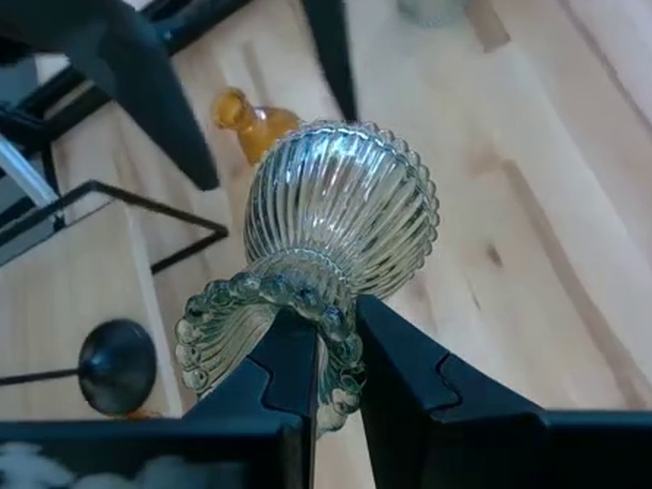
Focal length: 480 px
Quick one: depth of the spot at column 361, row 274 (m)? That's 0.121 metres.
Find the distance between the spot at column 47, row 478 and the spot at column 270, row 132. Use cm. About 43.5 centimetres.
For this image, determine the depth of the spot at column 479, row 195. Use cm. 40.8 centimetres from the camera.
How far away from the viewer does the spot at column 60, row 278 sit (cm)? Estimated at 37.3 centimetres.
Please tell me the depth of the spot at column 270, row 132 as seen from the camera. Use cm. The spot at column 270, row 132 sits about 44.8 centimetres away.
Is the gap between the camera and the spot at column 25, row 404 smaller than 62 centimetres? Yes.
